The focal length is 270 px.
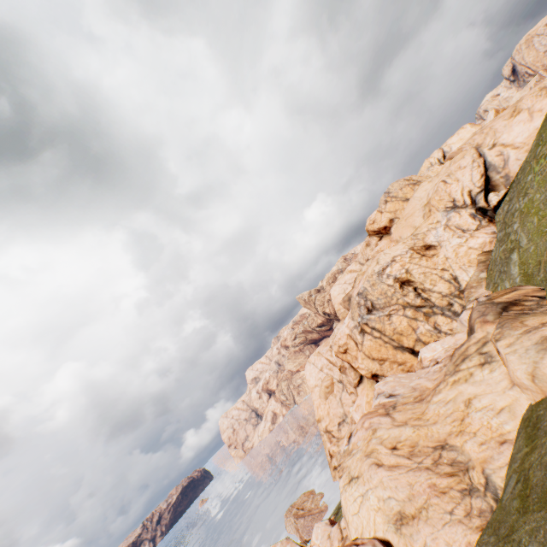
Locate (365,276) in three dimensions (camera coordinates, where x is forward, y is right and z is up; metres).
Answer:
(43.19, 14.51, -0.47)

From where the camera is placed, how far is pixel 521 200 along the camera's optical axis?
80.3 ft

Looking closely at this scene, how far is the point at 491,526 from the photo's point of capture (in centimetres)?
1106

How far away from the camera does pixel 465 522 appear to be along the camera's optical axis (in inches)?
476

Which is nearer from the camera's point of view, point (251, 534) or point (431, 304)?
point (431, 304)

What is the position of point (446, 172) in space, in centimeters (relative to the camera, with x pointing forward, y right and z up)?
(3906, 2472, 1447)

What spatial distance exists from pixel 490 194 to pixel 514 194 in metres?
9.84

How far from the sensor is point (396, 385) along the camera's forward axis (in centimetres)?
2545

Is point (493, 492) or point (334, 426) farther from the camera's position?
point (334, 426)

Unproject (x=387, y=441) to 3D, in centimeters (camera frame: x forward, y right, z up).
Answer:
(1775, 741, -1090)

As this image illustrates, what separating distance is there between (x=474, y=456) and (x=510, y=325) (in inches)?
307

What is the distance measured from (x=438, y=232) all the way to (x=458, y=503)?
112 ft

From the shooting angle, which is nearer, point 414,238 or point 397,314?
point 397,314

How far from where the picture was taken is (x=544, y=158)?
2325 cm

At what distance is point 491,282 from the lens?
87.1 ft

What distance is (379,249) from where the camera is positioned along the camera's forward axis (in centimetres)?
5519

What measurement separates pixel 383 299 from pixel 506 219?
17.0m

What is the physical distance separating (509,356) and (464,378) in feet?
14.5

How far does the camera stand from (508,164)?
3388 cm

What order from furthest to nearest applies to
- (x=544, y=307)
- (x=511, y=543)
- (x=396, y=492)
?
(x=544, y=307)
(x=396, y=492)
(x=511, y=543)

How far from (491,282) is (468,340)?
10.3m

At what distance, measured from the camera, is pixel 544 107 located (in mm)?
30734

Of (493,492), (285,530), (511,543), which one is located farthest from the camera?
(285,530)
